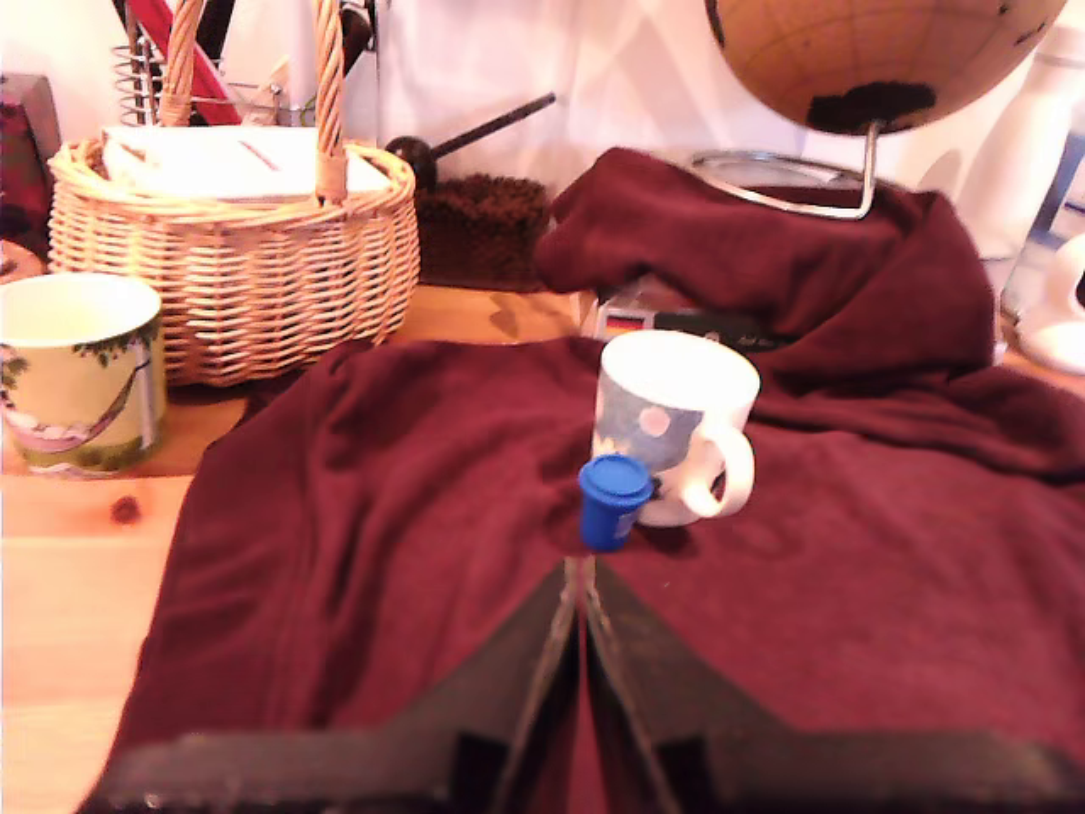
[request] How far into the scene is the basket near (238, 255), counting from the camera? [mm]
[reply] 411 millimeters
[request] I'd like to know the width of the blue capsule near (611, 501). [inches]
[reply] 1.2 inches
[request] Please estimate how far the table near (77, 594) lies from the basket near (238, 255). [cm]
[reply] 18.6 centimeters
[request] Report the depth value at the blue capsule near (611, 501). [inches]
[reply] 14.4 inches
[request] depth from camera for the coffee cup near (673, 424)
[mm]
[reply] 375 millimeters
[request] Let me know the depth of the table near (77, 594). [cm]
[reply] 32.6 centimeters
